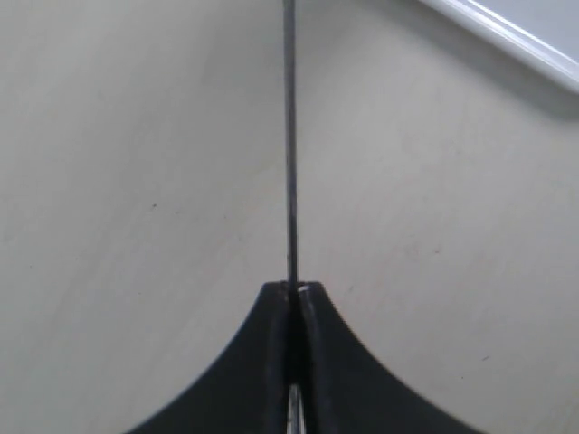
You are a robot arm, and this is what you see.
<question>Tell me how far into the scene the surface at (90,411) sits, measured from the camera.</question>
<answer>28.9 cm</answer>
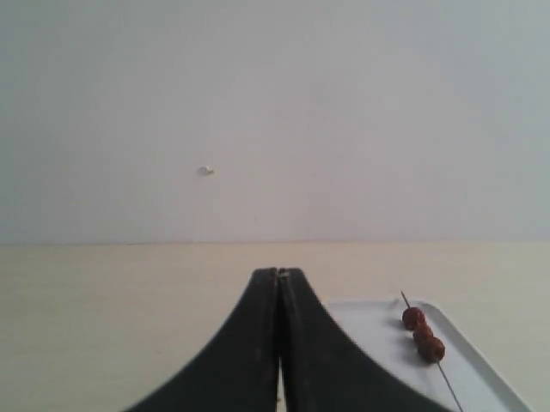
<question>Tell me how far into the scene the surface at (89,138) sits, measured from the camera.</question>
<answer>56.1 cm</answer>
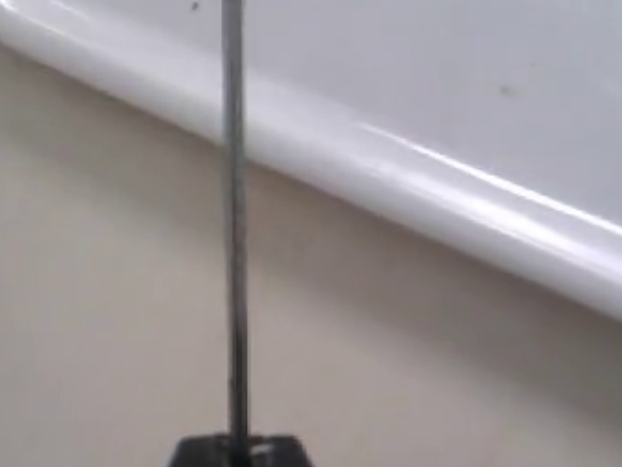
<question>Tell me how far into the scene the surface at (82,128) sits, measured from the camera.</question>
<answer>18.9 cm</answer>
